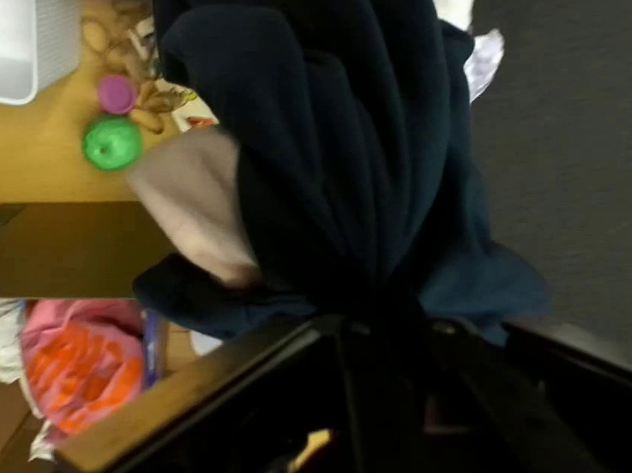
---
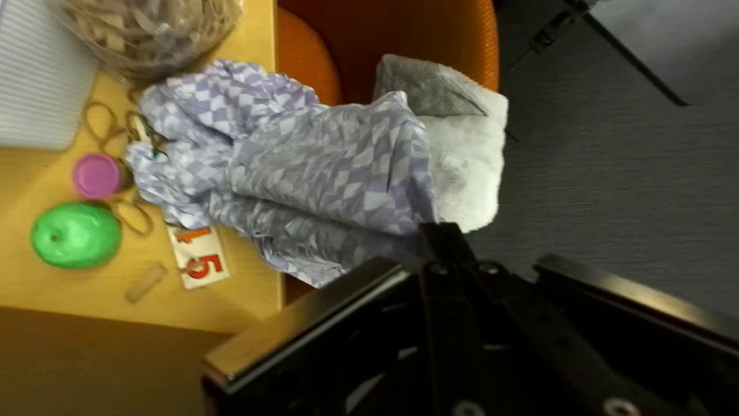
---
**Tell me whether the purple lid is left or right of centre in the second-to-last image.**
Left.

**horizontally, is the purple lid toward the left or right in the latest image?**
Left.

